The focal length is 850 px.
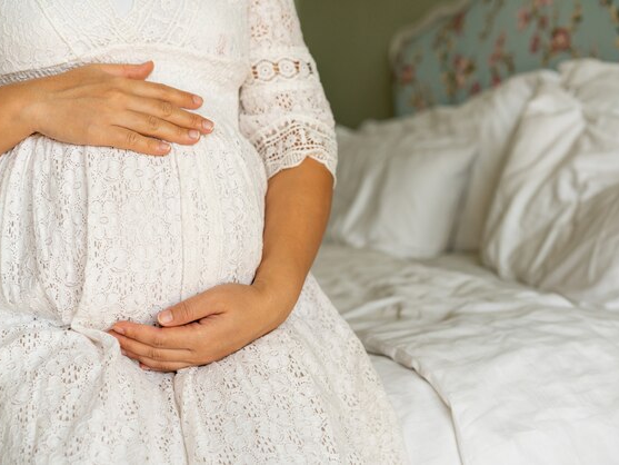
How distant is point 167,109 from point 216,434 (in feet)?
1.19

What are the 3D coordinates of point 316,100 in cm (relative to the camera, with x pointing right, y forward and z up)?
(1, 115, 18)

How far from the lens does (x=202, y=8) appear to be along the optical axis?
101 centimetres

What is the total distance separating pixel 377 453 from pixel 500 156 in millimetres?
1285

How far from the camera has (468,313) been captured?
1.36 meters

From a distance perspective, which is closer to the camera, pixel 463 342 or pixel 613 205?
pixel 463 342

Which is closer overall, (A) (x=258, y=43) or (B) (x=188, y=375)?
(B) (x=188, y=375)

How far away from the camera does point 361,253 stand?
210 centimetres

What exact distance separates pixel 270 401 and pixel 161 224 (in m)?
0.22

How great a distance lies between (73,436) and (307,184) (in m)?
0.47

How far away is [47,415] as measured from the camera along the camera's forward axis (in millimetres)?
778

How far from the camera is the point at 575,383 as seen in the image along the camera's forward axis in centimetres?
111

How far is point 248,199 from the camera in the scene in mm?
990

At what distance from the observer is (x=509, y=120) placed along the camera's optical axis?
2.09 m

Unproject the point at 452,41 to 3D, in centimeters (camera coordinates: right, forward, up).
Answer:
(44, 260, 58)

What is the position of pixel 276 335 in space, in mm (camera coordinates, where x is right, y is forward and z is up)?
(-37, 940, -114)

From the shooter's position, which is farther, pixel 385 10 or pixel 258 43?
pixel 385 10

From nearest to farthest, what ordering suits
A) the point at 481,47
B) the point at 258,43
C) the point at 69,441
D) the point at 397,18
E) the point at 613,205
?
the point at 69,441, the point at 258,43, the point at 613,205, the point at 481,47, the point at 397,18

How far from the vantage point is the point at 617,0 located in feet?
6.57

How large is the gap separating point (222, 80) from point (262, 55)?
97 millimetres

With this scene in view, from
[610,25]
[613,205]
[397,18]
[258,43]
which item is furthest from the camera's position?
[397,18]

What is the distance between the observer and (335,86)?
340 cm

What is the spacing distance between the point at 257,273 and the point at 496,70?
1.65 m
